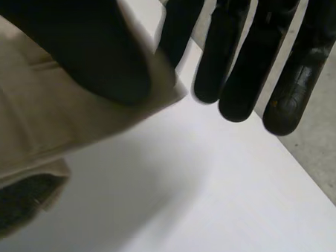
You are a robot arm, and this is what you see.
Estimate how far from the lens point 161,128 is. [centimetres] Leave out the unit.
26.6
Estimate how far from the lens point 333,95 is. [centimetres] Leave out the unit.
47.7
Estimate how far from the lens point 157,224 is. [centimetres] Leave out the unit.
18.3
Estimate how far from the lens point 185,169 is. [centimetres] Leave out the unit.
24.6
